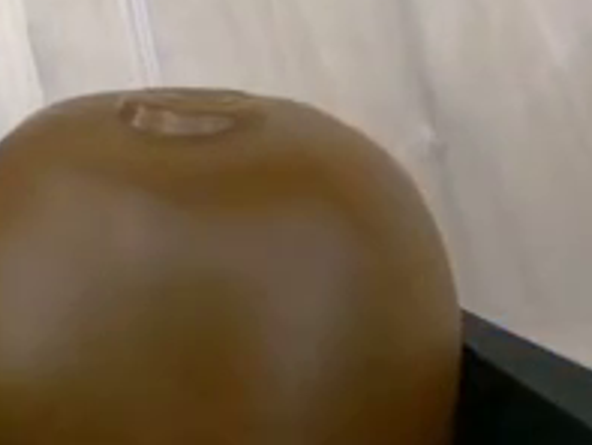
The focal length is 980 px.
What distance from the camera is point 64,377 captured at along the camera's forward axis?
82 millimetres

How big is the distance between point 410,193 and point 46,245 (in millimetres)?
36

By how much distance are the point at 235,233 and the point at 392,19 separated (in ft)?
0.254

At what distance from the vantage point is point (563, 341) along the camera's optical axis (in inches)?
5.93

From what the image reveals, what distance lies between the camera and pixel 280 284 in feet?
0.280

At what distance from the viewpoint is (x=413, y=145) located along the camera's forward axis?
15.4 cm

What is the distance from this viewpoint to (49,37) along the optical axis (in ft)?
0.564

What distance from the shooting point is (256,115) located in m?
0.097

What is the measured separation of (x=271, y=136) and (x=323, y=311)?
0.018 m

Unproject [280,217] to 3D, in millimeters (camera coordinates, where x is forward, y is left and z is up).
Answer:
(87, 2, 0)

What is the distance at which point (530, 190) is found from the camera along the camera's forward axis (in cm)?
15.0

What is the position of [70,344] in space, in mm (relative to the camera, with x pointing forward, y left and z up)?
(82, 19, -10)

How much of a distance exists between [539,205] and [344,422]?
0.072 meters

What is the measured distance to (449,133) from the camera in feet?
0.501

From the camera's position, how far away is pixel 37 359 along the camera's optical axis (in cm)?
8.3

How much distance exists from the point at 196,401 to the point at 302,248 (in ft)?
0.052

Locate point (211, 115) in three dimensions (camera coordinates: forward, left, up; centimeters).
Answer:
(9.6, 0.8, 1.0)
